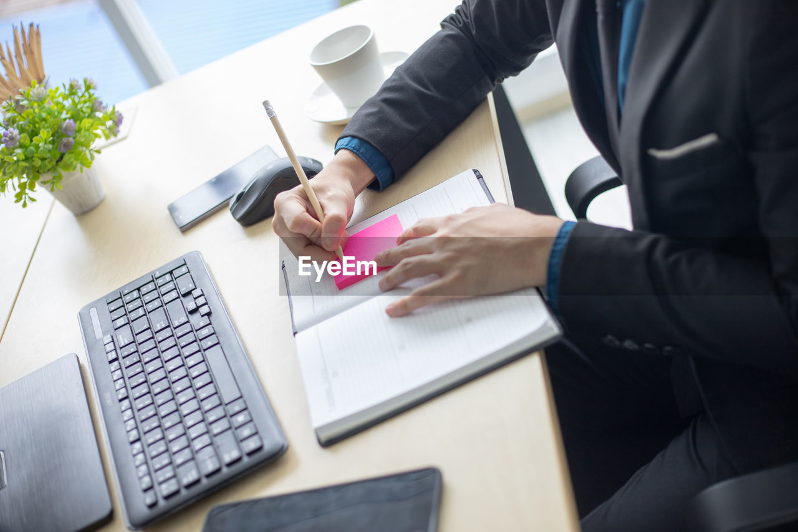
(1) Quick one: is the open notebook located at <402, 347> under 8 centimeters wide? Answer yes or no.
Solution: no
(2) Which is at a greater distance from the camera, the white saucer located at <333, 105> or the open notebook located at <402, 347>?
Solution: white saucer
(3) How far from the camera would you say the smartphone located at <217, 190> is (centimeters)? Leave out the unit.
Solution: 86.2
